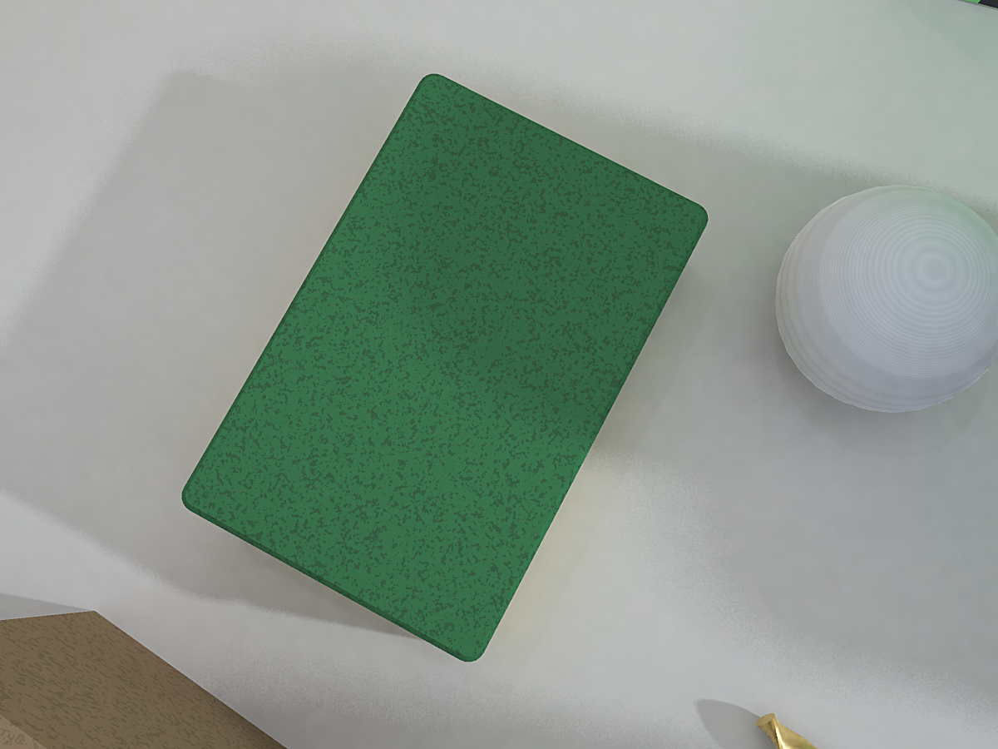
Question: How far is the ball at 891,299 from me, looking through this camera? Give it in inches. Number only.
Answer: 7.4

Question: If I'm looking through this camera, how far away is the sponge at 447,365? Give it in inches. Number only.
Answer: 7.8

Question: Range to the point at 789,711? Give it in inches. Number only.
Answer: 8.5

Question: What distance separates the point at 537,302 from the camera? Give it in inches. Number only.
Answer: 7.8

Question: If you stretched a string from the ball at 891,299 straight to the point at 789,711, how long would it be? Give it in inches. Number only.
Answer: 3.3

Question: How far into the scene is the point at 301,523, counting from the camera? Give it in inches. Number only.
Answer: 7.6

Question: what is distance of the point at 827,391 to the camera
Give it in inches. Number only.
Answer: 8.2

